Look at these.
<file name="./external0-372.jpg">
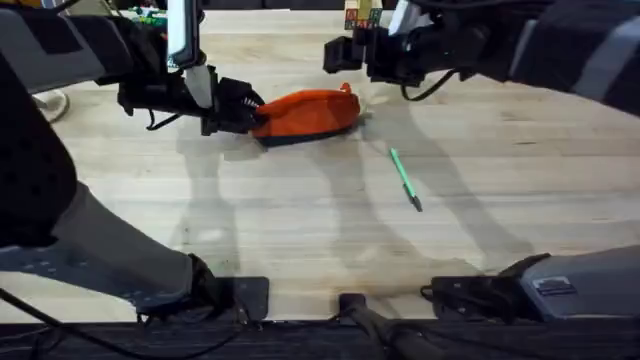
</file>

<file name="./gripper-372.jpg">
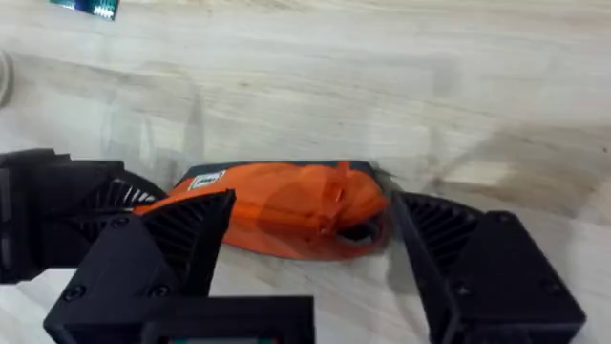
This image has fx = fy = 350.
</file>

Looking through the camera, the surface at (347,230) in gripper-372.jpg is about 25.0 cm away.
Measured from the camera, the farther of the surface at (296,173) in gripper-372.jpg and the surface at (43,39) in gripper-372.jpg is the surface at (43,39) in gripper-372.jpg.
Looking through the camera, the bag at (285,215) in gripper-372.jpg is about 24.9 cm away.
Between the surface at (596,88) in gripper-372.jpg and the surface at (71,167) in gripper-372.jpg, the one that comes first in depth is the surface at (596,88) in gripper-372.jpg.
